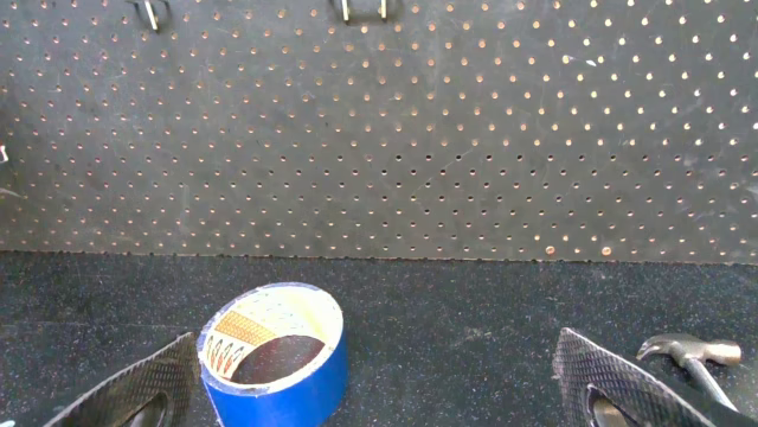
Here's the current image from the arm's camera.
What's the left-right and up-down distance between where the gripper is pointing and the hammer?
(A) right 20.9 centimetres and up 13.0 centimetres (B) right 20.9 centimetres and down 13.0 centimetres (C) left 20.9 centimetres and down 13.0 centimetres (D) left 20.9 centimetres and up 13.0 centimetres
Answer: B
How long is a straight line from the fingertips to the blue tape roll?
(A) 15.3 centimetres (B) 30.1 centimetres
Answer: A
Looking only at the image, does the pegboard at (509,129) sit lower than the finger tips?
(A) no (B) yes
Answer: A
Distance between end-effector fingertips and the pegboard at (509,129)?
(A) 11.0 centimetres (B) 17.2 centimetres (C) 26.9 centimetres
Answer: C
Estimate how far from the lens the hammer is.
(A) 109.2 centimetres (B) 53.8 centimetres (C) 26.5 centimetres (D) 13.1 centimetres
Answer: C
